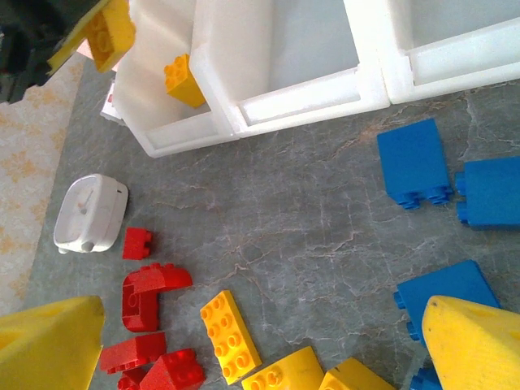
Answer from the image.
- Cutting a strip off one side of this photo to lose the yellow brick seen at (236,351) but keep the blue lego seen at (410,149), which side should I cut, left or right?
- Left
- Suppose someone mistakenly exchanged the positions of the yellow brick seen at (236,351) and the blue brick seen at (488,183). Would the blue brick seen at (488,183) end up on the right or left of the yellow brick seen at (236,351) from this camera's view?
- Left
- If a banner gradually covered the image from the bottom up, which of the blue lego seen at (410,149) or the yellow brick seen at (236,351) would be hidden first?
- The yellow brick
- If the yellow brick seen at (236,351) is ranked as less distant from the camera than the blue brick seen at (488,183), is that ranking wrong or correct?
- Wrong
